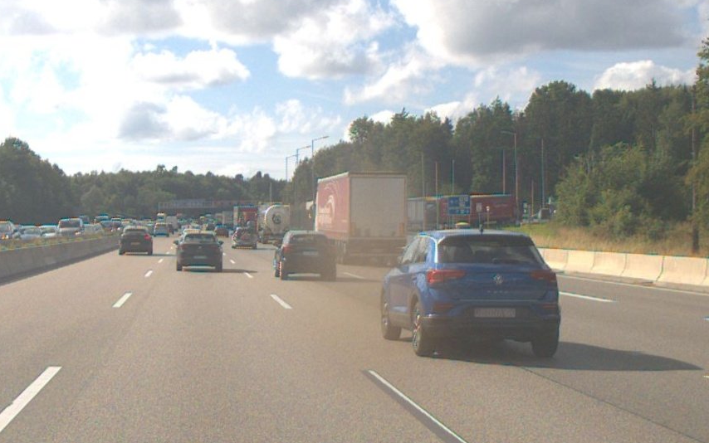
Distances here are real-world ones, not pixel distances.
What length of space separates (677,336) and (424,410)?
9487 mm

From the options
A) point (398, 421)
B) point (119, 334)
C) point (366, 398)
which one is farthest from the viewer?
point (119, 334)

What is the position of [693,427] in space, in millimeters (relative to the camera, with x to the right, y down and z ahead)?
(2663, 1556, 10918)

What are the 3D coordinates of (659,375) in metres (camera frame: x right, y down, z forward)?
(3.28, 1.59, 14.92)

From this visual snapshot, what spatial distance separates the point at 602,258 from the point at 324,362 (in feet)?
112

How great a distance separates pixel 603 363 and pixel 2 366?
23.1 ft

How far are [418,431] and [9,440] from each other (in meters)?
3.10

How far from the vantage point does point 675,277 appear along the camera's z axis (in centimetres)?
4132

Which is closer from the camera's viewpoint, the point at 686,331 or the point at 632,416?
the point at 632,416

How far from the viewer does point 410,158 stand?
57571 millimetres

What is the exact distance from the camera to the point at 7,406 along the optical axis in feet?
37.1

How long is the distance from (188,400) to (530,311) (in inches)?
189

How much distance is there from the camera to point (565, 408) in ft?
39.9

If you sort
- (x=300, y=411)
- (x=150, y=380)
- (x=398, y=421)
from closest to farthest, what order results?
(x=398, y=421) → (x=300, y=411) → (x=150, y=380)

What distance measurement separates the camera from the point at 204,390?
13.0 meters

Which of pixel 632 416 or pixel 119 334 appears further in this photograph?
pixel 119 334

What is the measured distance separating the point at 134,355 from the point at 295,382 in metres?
3.37

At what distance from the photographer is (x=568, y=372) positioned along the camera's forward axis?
15.0 meters

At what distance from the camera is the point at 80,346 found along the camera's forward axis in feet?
57.5

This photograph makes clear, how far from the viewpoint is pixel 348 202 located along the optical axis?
5853 cm

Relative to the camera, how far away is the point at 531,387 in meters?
13.7

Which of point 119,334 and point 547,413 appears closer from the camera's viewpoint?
point 547,413

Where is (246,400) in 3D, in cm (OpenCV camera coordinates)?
(-99, 156, 1226)
